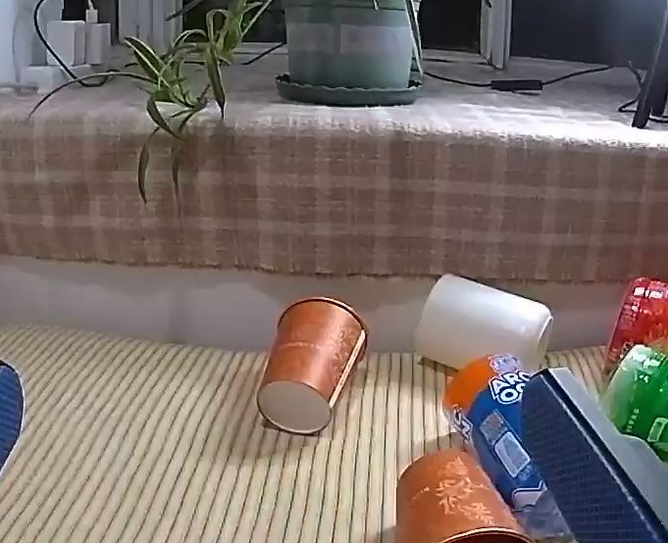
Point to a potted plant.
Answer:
(352,34)

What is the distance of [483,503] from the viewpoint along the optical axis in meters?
0.274

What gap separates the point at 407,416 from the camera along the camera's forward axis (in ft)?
1.443

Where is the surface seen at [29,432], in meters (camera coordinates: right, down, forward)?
(-0.212, 0.121, 0.383)

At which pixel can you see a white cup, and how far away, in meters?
[482,320], 0.457 meters

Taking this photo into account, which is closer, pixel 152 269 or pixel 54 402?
pixel 54 402

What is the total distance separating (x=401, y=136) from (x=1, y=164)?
0.350 m

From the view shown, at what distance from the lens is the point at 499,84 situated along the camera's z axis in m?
0.740

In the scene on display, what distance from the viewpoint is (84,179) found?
1.577 feet

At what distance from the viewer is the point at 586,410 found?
0.092 m

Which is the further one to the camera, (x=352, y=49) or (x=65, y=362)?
(x=352, y=49)

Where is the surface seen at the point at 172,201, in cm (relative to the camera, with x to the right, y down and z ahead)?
(-13.5, -5.8, 49.0)

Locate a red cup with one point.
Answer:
(666, 323)

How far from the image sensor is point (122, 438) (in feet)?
1.288

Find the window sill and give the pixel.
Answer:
[391,186]

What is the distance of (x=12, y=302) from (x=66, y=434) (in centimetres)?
20.8

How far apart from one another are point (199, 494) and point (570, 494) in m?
0.307

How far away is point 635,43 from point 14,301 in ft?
4.229

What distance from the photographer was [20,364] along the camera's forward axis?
1.501 ft

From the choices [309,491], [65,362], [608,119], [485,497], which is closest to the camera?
[485,497]

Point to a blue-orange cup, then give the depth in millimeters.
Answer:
(494,426), 352 millimeters

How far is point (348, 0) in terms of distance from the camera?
1.685 ft
